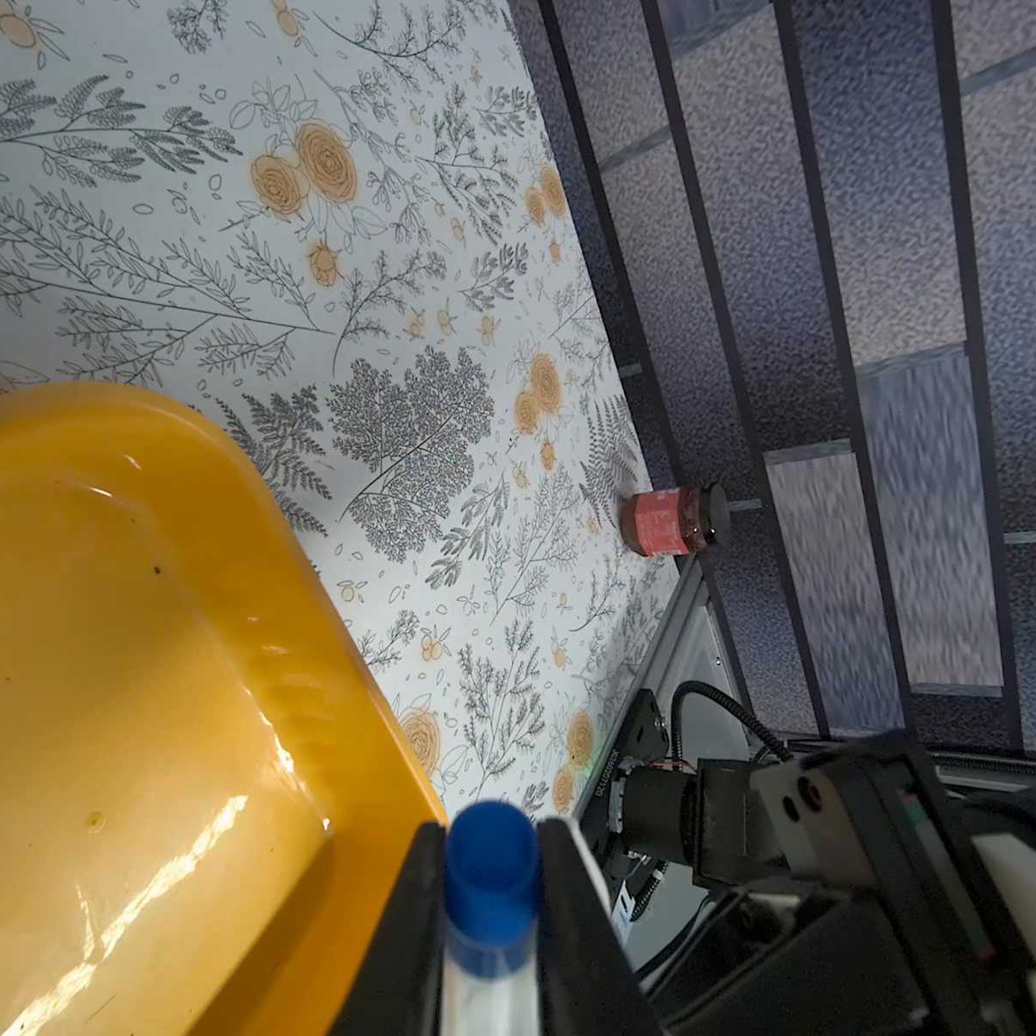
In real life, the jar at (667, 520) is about 93 mm long.
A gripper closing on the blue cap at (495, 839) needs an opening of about 13 mm.
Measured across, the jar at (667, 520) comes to 54 mm.
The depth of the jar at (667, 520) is 509 mm.
